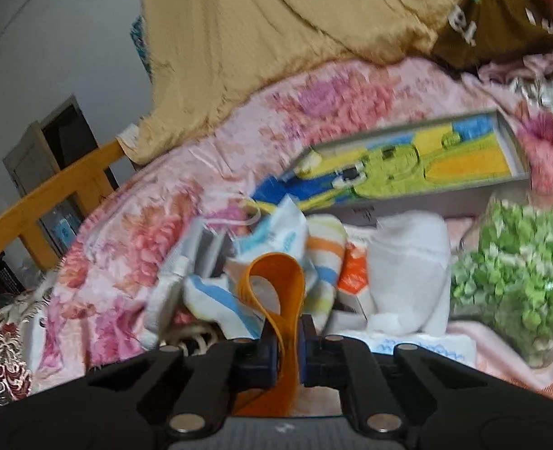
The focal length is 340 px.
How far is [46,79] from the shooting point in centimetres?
147.0

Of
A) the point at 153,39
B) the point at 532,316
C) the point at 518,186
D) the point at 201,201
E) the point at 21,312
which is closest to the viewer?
the point at 532,316

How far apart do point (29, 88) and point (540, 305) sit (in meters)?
2.32

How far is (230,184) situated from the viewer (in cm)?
65.8

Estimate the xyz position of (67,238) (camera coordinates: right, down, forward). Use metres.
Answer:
(-1.169, 0.058, 1.626)

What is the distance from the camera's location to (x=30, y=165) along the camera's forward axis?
162.8 cm

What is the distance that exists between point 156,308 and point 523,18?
0.71 m

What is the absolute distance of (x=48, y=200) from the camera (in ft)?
2.00

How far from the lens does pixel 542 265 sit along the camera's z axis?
0.575 feet

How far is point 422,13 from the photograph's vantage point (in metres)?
0.69

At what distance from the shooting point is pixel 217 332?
0.24 m

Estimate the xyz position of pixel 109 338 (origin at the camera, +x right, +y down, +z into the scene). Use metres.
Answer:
(-0.191, 0.125, 0.334)

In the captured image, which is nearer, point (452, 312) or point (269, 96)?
point (452, 312)

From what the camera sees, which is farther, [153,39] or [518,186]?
[153,39]

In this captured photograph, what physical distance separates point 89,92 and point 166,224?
1.45 metres

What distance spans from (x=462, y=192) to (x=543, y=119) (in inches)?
8.59

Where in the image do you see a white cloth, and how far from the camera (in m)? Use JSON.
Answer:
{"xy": [409, 264], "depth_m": 0.221}

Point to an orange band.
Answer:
[277,286]

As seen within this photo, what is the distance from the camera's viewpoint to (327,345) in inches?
3.80
